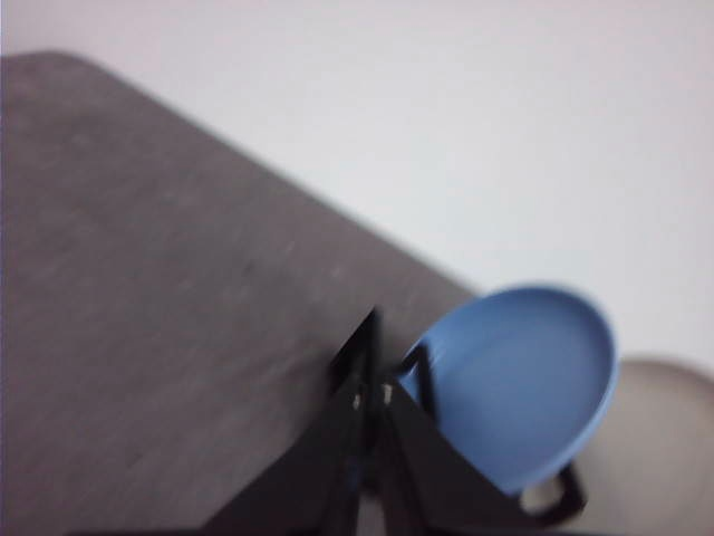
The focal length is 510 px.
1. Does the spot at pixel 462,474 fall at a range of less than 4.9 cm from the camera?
No.
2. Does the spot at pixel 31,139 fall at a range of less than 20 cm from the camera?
No.
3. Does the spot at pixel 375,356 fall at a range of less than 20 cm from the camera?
No.
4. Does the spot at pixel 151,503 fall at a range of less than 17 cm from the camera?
No.
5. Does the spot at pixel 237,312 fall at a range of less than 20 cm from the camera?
No.
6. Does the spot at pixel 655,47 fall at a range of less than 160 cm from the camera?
Yes.
